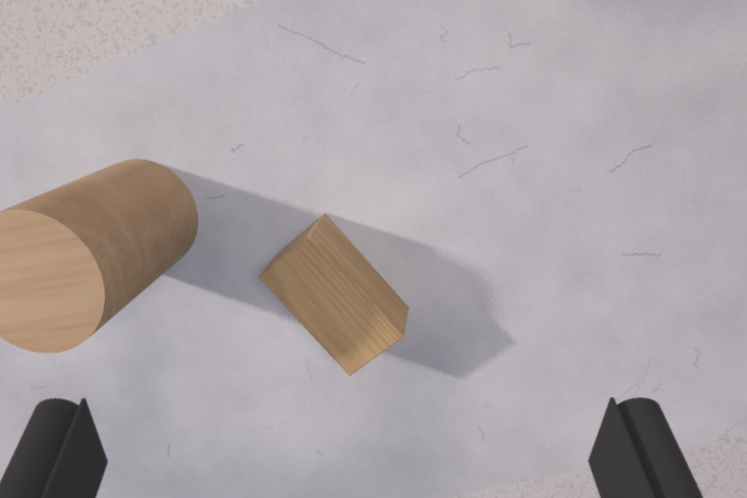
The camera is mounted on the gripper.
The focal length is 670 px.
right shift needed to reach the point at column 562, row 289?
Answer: Yep.
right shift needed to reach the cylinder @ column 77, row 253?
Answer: Nope.
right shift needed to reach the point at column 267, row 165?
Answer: Nope.
